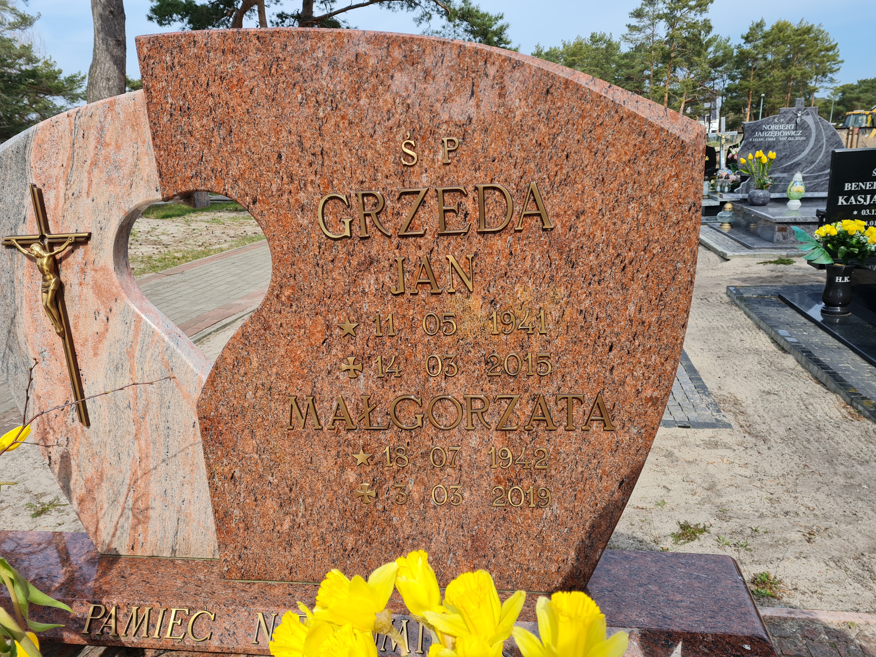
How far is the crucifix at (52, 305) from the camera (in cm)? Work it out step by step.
Endpoints: (30, 185), (86, 426)
Actual span ≈ 37.2 cm
Apparent span = √((86 − 30)² + (426 − 185)²) = 247 px
Focal length ≈ 660 px
Distance from the camera = focal length × actual span ÷ apparent span = 660 × 37.2 ÷ 247 = 99.4 cm
